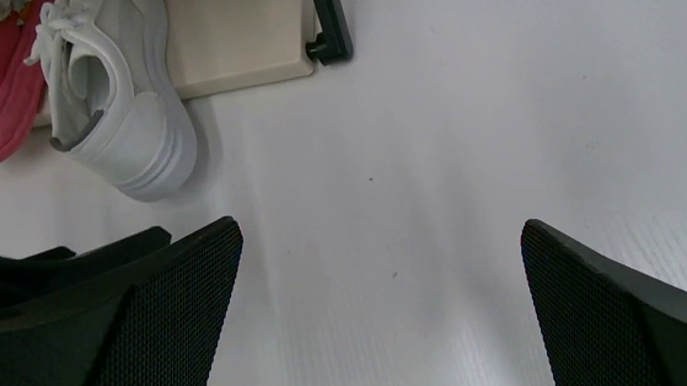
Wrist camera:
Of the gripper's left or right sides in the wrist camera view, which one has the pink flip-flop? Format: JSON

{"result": "left"}

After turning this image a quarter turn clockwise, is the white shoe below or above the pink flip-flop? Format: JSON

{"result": "below"}

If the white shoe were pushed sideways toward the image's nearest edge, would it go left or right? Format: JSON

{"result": "left"}

